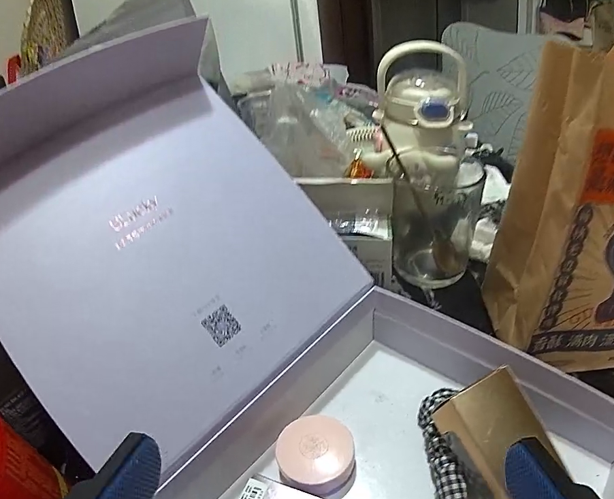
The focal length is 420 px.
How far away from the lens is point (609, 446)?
20.1 centimetres

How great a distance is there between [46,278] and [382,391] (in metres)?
0.238

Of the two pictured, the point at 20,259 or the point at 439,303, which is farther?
the point at 439,303

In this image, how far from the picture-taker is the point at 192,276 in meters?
0.245

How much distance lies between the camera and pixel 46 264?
21.0cm

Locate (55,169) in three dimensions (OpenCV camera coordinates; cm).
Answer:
(-16.2, -5.7, 23.3)

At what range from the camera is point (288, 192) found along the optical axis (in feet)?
0.979

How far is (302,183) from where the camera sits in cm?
33.5

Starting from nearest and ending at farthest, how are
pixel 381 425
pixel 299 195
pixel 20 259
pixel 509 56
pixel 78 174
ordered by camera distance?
pixel 20 259
pixel 78 174
pixel 381 425
pixel 299 195
pixel 509 56

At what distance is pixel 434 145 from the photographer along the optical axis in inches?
15.62

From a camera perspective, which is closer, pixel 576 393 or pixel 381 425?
pixel 576 393

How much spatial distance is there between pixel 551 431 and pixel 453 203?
19.3 cm

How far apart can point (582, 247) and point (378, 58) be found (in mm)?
3686

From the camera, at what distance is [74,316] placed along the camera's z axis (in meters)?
0.206

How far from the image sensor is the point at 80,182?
0.780 feet

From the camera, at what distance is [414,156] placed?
1.293 ft

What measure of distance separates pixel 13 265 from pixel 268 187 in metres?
0.177

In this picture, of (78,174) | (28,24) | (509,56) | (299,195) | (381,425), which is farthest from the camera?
(509,56)

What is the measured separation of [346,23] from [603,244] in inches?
147.43

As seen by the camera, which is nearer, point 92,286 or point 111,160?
point 92,286

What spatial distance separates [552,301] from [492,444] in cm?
10.6

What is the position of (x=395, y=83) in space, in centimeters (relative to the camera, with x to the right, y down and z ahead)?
(8.9, -17.6, 40.8)

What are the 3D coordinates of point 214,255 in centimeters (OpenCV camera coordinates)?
(-5.8, 0.3, 25.6)
